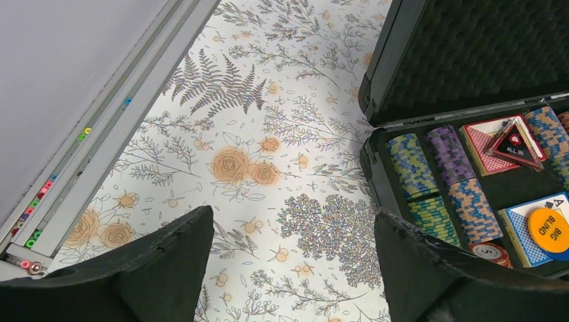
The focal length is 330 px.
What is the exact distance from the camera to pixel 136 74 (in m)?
0.450

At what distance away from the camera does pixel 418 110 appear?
0.379m

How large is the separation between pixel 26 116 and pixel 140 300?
37.1cm

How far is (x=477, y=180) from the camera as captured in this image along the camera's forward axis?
1.154ft

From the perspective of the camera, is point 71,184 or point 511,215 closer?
point 511,215

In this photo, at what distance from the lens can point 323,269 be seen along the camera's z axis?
0.360 m

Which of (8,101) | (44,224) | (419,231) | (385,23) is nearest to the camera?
(419,231)

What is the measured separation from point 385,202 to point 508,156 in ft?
0.518

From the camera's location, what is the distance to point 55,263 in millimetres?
333

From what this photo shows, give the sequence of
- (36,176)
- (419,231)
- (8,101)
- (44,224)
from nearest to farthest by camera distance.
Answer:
(419,231), (8,101), (44,224), (36,176)

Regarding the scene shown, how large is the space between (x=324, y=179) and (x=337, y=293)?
0.436 ft

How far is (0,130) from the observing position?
332 mm

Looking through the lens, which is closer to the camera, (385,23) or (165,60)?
(385,23)

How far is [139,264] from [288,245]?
295 mm

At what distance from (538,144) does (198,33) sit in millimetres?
467

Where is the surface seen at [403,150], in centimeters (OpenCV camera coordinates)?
(13.2, -1.2, 35.8)

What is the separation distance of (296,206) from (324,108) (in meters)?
0.142

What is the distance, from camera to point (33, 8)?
314 mm

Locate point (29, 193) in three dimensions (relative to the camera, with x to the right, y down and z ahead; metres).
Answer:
(-0.302, 0.039, 0.394)

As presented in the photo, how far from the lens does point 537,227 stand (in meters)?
0.337

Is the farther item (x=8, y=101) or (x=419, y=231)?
(x=8, y=101)

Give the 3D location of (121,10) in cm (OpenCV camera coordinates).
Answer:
(-20.8, -19.3, 43.1)

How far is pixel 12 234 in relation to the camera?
0.368 meters
